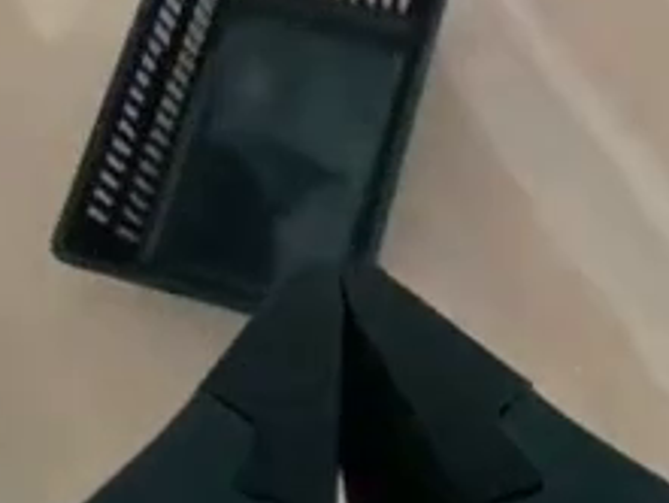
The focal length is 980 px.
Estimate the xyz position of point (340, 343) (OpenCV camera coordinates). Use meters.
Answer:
(0.000, 0.007, 0.080)

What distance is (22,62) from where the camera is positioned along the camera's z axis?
0.425 m

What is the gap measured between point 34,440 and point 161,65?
0.511 feet

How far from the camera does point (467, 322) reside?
0.376 m

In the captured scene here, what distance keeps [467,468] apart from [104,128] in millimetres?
310

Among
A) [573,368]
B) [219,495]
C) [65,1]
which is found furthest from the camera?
[65,1]

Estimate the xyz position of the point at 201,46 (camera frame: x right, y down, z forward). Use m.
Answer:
(-0.058, -0.089, 0.412)

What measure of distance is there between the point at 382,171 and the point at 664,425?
135 millimetres

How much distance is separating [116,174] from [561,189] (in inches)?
6.80

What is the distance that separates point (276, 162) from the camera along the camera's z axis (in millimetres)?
400

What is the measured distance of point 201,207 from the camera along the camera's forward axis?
398 millimetres

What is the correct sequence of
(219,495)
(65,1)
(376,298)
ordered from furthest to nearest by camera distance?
(65,1) → (376,298) → (219,495)

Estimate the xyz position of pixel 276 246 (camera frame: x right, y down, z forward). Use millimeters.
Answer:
(-24, -3, 390)

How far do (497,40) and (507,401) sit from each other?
35.3 centimetres

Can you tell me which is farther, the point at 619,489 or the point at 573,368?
the point at 573,368

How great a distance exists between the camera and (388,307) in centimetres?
8.9

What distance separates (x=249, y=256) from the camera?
0.391 meters

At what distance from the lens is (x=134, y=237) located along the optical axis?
15.41 inches

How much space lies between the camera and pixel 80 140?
0.412 m

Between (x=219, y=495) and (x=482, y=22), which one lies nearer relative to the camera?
(x=219, y=495)

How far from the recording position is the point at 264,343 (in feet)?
0.259

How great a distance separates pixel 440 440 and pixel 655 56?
35.9cm

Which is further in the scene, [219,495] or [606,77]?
[606,77]
